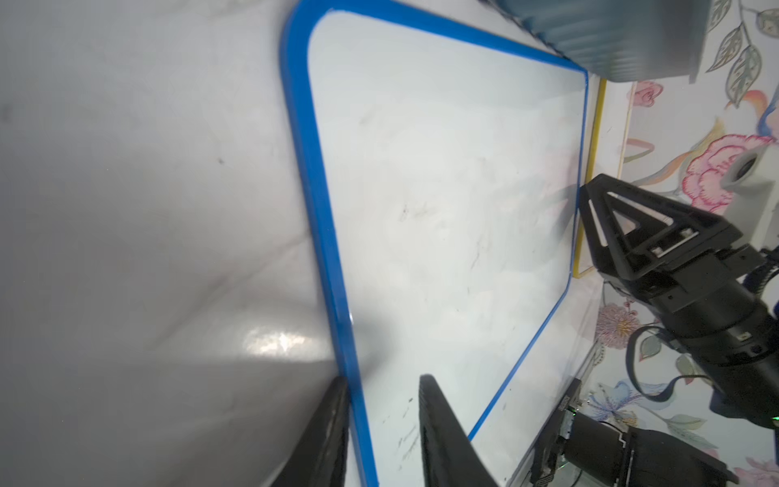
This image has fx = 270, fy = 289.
left or right for the whiteboard at pixel (439,154)
A. left
B. right
=> B.
In the camera's picture, would you move the gripper up or down to point at the whiteboard at pixel (439,154)?
A. down
B. up
=> B.
Need depth of the whiteboard at pixel (439,154) from the camera.
A. 62 mm
B. 113 mm
=> B.
